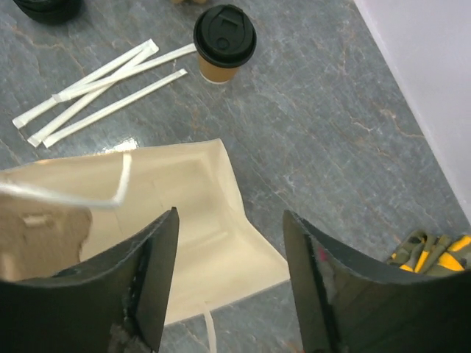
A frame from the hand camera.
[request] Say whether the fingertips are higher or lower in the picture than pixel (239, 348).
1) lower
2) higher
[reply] 2) higher
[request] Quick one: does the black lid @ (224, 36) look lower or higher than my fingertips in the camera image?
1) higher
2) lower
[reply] 1) higher
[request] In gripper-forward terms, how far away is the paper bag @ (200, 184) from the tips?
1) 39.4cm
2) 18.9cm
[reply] 2) 18.9cm
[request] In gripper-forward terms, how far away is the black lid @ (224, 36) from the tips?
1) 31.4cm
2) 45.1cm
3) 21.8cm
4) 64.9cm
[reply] 1) 31.4cm
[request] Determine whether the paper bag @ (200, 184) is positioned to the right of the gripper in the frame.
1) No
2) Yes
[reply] 1) No
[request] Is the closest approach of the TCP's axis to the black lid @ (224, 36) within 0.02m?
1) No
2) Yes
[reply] 1) No
